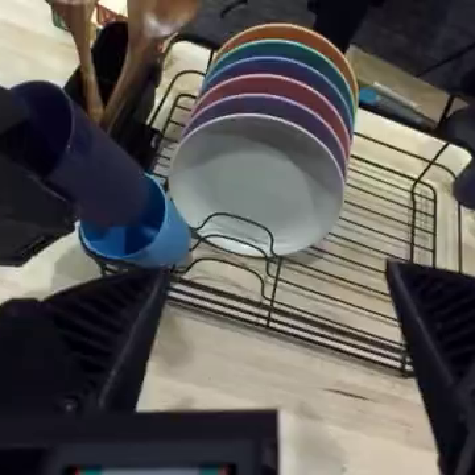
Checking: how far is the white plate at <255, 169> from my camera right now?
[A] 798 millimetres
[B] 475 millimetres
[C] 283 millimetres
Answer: [B] 475 millimetres
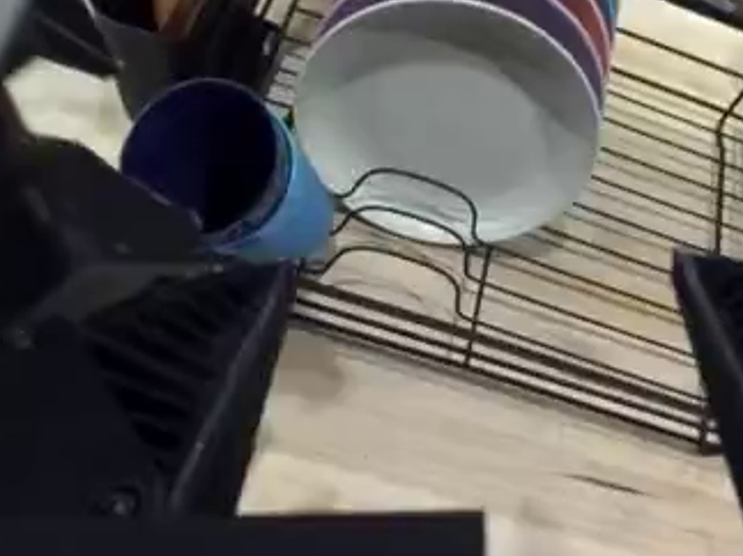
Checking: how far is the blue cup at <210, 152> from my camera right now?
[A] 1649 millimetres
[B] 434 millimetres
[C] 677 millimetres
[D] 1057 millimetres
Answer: [B] 434 millimetres
